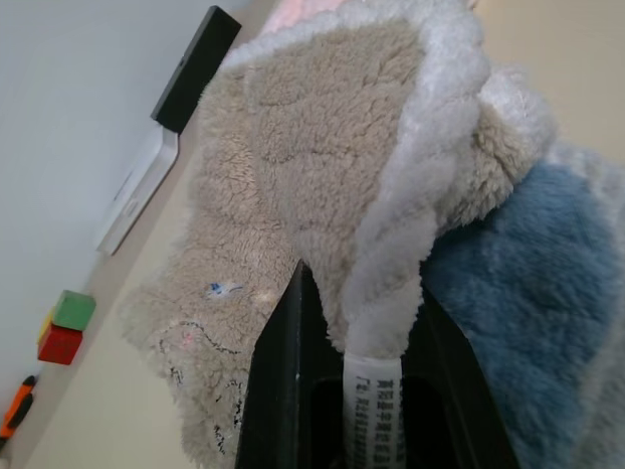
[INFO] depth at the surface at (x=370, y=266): 5.7 cm
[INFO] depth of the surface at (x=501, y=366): 7.8 cm
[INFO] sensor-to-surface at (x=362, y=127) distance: 6.8 cm
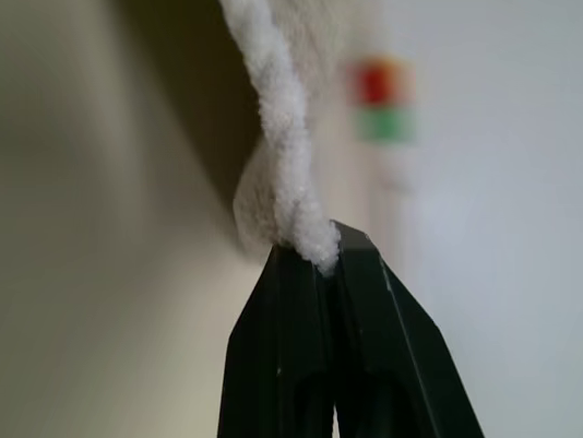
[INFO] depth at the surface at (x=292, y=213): 7.5 cm
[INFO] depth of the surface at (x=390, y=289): 6.8 cm
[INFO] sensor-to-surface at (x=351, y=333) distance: 6.4 cm
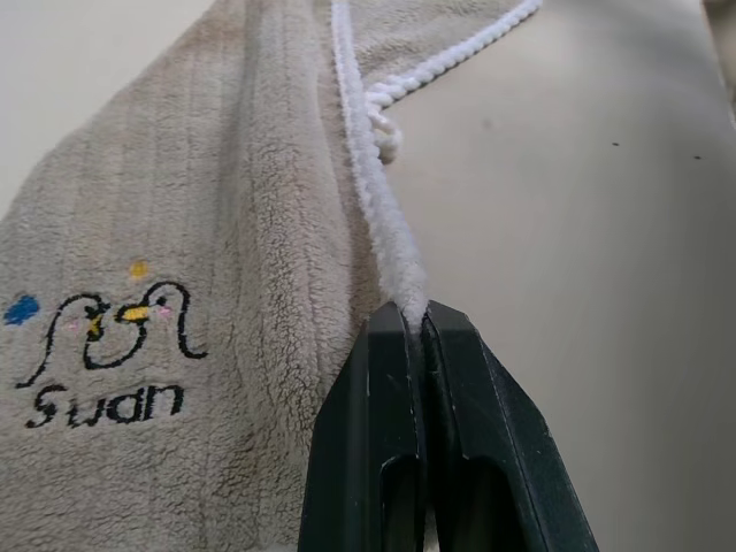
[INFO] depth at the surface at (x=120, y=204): 13.5 cm
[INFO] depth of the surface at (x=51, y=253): 12.5 cm
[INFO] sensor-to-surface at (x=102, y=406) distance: 10.2 cm
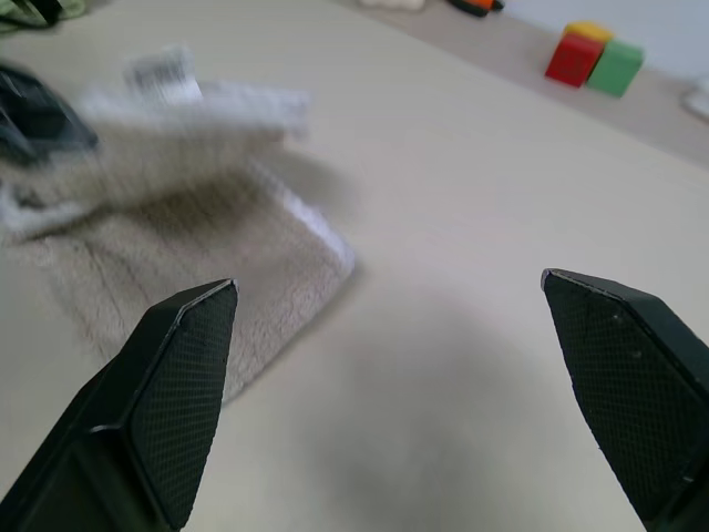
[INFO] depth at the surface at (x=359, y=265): 24.4 cm
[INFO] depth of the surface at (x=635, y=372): 7.0 cm
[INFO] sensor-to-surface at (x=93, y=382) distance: 6.3 cm
